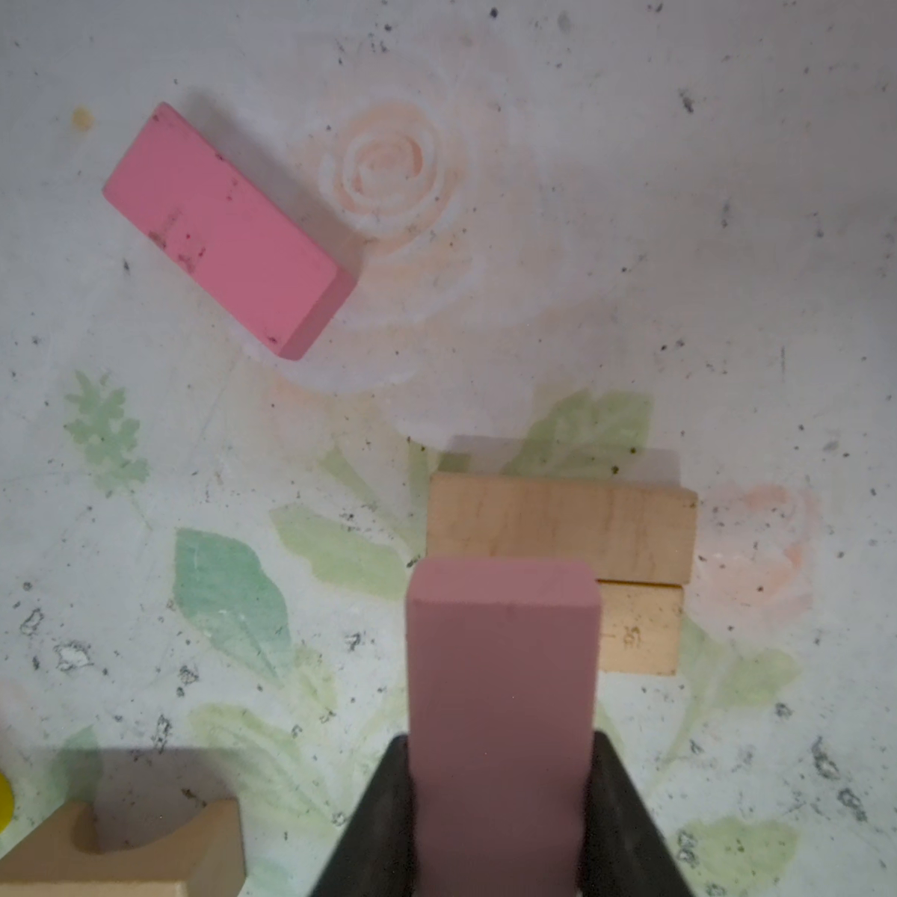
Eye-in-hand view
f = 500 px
Prompt: Would the pink brick seen at column 186, row 197 turn out too wide for fingers spreading to 0.05 m? Reply YES or NO.
Response: NO.

Prompt: Camera stays still; the pink brick seen at column 186, row 197 moves. Right or left to be horizontally centred?
Response: Right.

